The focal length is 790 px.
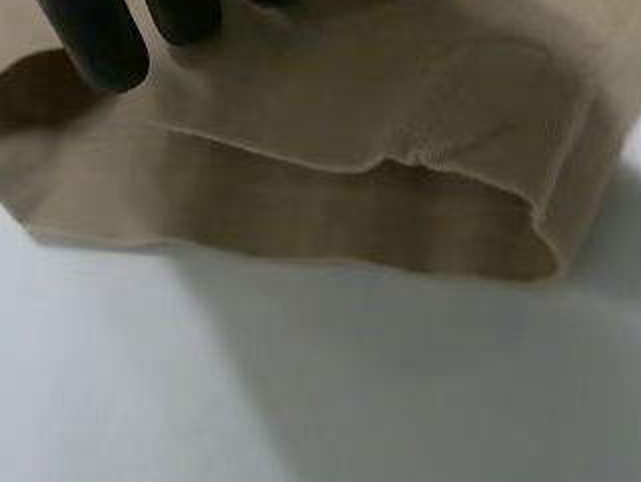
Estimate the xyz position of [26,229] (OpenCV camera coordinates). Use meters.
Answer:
(-0.072, -0.003, 0.199)

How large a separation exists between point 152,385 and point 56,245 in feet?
0.168

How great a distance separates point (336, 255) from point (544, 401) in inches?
1.99

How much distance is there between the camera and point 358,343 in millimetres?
150

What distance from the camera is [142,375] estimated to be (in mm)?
167

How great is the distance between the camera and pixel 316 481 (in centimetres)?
14.2

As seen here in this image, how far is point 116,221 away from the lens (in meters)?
0.184

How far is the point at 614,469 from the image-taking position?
124mm

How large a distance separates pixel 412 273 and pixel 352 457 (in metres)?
0.036

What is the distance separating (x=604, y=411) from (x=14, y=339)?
0.428 feet

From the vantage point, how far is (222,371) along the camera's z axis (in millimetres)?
160

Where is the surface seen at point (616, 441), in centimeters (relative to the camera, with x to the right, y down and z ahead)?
(4.8, 3.3, 12.6)

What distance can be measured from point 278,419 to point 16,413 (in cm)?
6.3

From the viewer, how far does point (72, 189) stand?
0.191m

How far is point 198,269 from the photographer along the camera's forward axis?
17.4 cm

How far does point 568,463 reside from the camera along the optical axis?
127 mm

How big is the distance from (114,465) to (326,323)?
0.164 ft

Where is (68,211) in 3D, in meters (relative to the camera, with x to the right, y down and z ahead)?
(-0.059, -0.007, 0.191)
